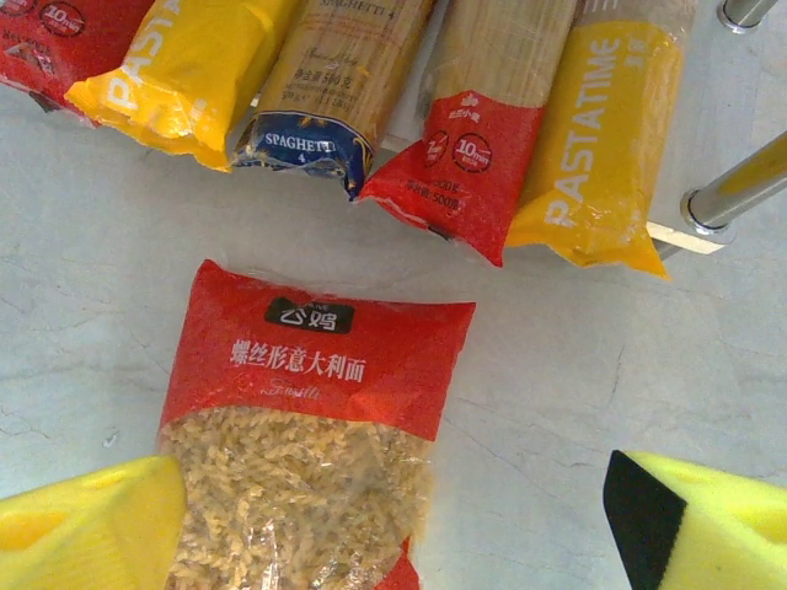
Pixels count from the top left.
Q: If this image is rotated 90 degrees counterclockwise, would the yellow pack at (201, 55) end up above or below the gripper?
A: Below
Q: Does the yellow pack fall inside the right half of the frame?
A: No
